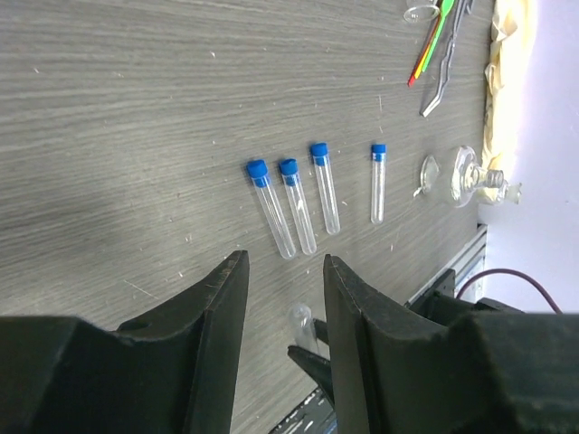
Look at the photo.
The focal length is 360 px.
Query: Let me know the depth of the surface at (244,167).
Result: about 9.7 in
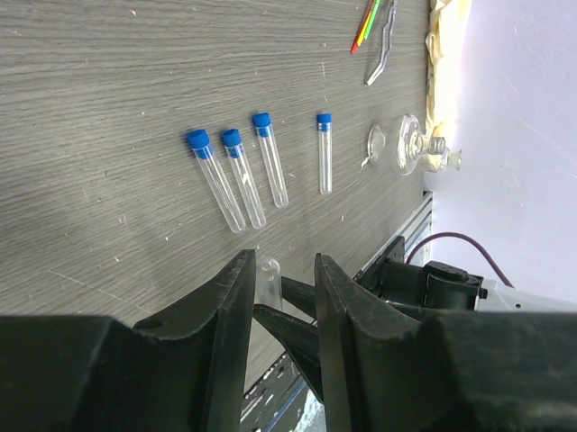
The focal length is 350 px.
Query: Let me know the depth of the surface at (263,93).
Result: about 11.2 in
